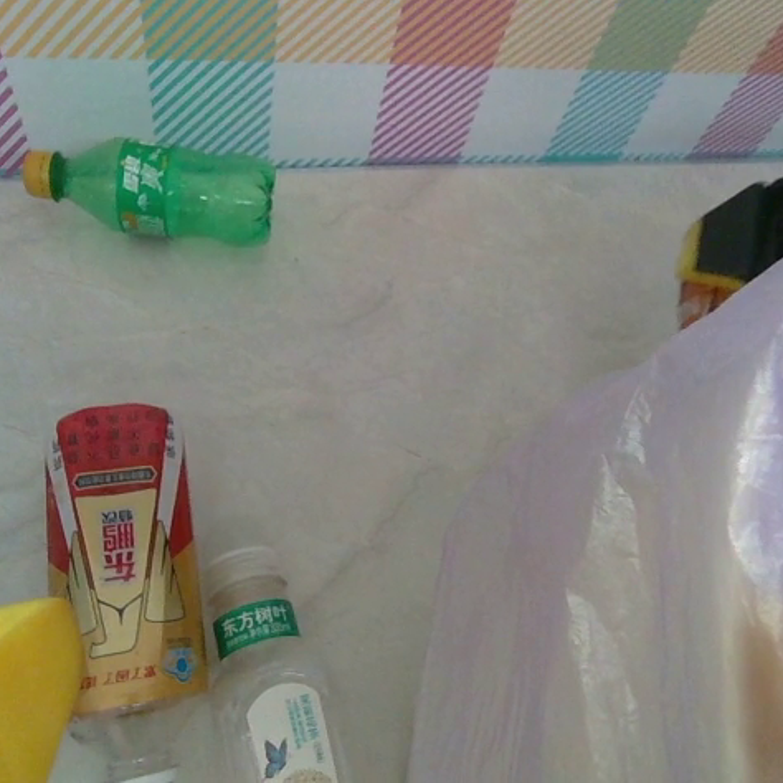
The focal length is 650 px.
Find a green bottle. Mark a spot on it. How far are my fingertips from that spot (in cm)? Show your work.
Where the fingertips would meet: at (385, 634), depth ≈ 9.3 cm
Green bottle: at (146, 189), depth ≈ 41.2 cm
Ahead = object depth − fingertip depth = 41.2 − 9.3 = 31.9 cm
Right of the fingertips ≈ -15.0 cm
Down from the fingertips ≈ -16.3 cm
Distance = √(ahead² + right² + down²) = √(31.9² + (-15.0)² + (-16.3)²) = 38.8 cm
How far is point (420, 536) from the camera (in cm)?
39.0
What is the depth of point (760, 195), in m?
0.364
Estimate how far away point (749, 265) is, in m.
0.356
